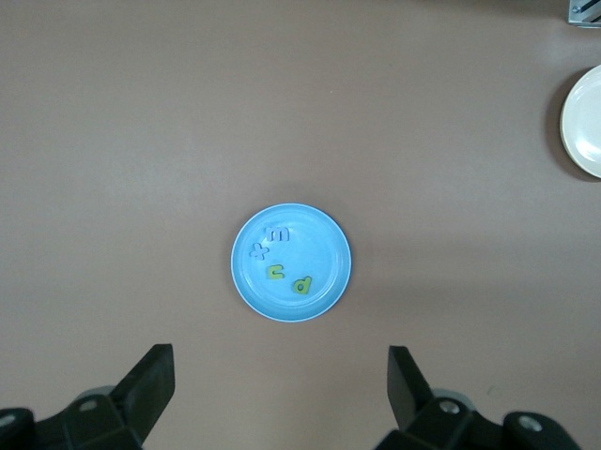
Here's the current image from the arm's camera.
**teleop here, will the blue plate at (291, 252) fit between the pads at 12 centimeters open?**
nope

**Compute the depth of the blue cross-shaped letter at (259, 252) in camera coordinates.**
62.2 centimeters

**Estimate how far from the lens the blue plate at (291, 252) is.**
62.4 centimeters

